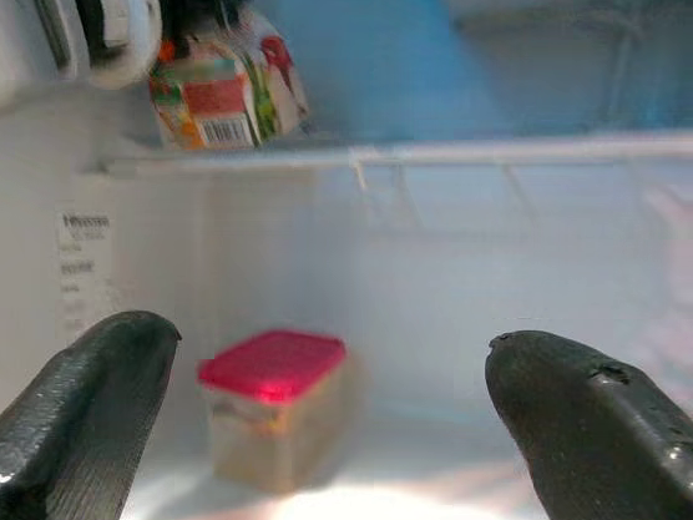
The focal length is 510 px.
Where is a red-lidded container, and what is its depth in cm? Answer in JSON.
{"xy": [273, 387], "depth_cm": 26.0}
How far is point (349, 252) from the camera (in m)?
0.335
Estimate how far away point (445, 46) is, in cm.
38.8
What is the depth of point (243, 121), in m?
0.260
